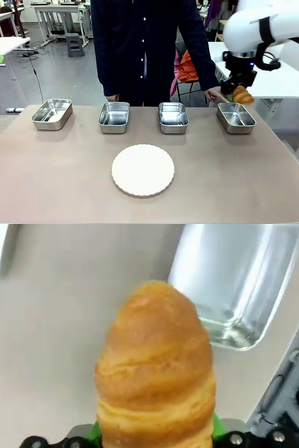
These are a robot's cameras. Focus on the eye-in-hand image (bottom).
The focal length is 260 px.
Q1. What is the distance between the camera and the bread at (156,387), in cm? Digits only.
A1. 8.6

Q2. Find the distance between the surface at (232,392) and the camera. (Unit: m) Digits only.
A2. 0.377

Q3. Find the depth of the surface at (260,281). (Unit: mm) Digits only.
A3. 300

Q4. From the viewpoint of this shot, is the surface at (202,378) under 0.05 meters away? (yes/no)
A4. No.

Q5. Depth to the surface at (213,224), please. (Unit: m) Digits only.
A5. 0.277

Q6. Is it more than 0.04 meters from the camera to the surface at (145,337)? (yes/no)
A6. Yes.

